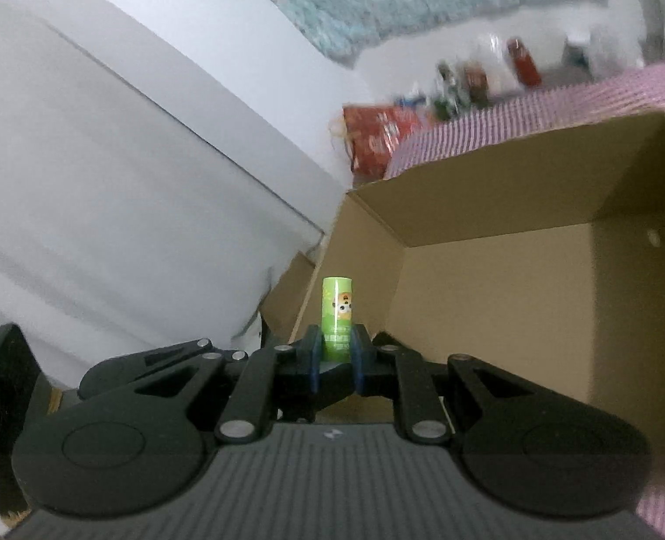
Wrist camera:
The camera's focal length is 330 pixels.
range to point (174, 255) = 1.082 m
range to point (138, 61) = 0.829 m
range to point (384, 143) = 1.004 m
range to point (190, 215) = 1.122 m
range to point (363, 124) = 1.059 m
